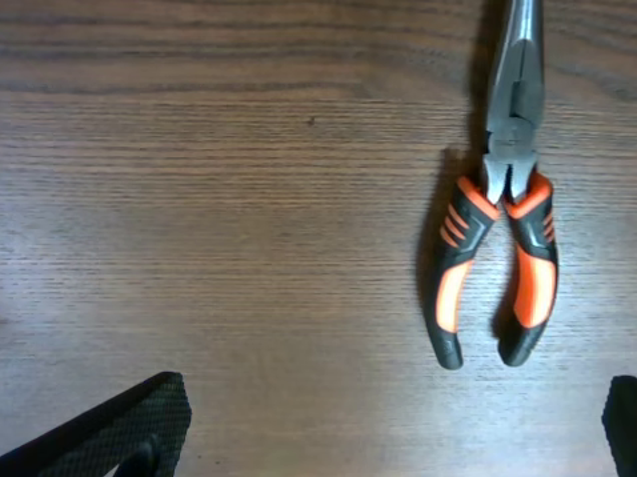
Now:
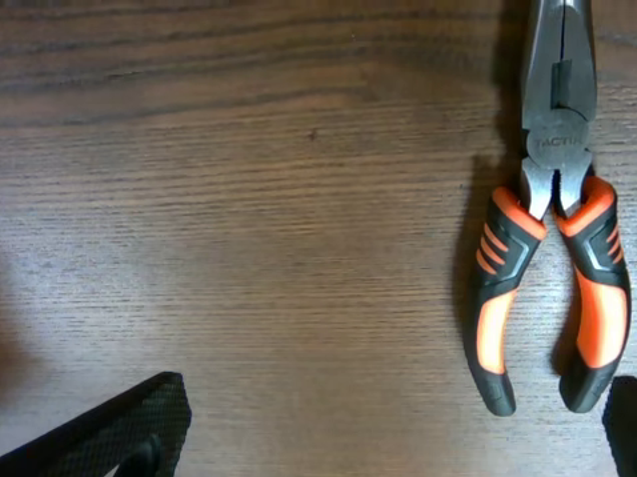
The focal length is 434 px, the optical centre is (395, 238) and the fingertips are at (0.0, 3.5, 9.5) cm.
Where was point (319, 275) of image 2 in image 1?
[302, 245]
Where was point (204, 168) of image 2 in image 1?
[206, 143]
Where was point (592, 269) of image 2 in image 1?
[531, 246]
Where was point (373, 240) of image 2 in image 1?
[353, 216]
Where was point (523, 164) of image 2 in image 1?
[484, 158]
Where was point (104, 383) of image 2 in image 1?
[74, 345]
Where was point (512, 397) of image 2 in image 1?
[460, 355]
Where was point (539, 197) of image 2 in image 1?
[494, 186]
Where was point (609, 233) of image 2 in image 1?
[546, 218]
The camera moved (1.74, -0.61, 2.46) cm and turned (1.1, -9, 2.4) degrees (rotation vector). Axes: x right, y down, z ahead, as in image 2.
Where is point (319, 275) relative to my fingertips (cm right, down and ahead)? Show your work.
Same point in image 1: (302, 245)
Lens distortion: small
Without the rotation = (302, 245) rotated by (-1.1, 9, -2.4) degrees = (372, 256)
Shift in x = 372 - 319 = 53 px
Pixels from centre = 372 - 395 = -23 px
Depth = (focal length * move right - pixels from centre * move ahead) / shift = (434 * 1.74 - (-23) * 2.46) / 53 = (755.16 - (-56.58)) / 53 = 811.74 / 53 = 15.3 cm
Right of the camera = (x - centre x) * depth / focal length = (319 - 395) * 15.3 / 434 = -2.7 cm
Down from the camera = (y - centre y) * depth / focal length = (275 - 238) * 15.3 / 434 = 1.3 cm
From the fingertips = (right, down, depth) - fingertips = (-2.7, 1.3, 15.3) - (0.0, 3.5, 9.5) = (-2.7, -2.2, 5.8) cm
If I closed now, would that point be between the fingertips? no
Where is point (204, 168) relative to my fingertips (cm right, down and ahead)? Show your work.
Same point in image 1: (206, 143)
Lens distortion: small
Without the rotation = (206, 143) rotated by (-1.1, 9, -2.4) degrees = (280, 163)
Shift in x = 280 - 204 = 76 px
Pixels from centre = 280 - 395 = -115 px
Depth = (focal length * move right - pixels from centre * move ahead) / shift = (434 * 1.74 - (-115) * 2.46) / 76 = (755.16 - (-282.9)) / 76 = 1038.06 / 76 = 13.7 cm
Right of the camera = (x - centre x) * depth / focal length = (204 - 395) * 13.7 / 434 = -6.0 cm
Down from the camera = (y - centre y) * depth / focal length = (168 - 238) * 13.7 / 434 = -2.2 cm
From the fingertips = (right, down, depth) - fingertips = (-6.0, -2.2, 13.7) - (0.0, 3.5, 9.5) = (-6.0, -5.7, 4.2) cm
If I closed now, would that point be between the fingertips? no
